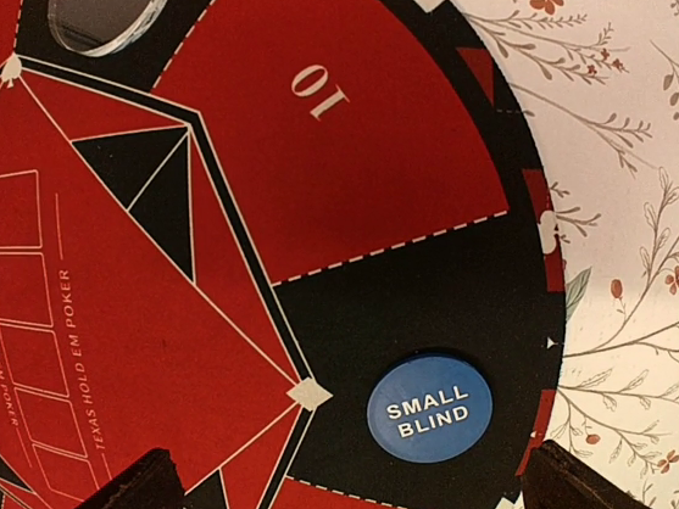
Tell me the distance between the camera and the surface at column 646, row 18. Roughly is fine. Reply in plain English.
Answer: The depth is 12 centimeters.
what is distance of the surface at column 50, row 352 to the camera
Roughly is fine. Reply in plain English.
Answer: The surface at column 50, row 352 sits about 16 centimeters away.
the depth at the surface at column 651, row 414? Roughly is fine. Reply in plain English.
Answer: The camera is 15 centimeters from the surface at column 651, row 414.
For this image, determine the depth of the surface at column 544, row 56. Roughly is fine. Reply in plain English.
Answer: 13 centimeters from the camera.
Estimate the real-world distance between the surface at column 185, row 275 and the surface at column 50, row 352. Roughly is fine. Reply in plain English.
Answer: roughly 9 centimeters
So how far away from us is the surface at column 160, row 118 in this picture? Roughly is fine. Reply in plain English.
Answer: About 14 centimeters.
